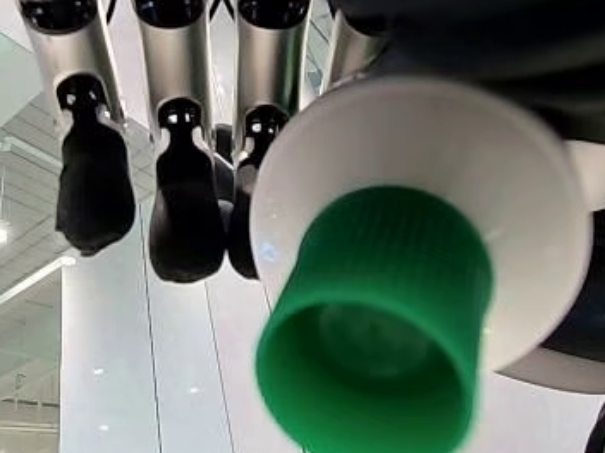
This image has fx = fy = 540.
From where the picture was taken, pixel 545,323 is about 9 cm away.
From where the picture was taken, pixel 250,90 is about 13 cm away.
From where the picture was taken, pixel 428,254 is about 8 cm away.
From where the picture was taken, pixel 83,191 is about 11 cm away.
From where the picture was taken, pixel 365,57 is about 9 cm away.
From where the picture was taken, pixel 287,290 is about 8 cm away.
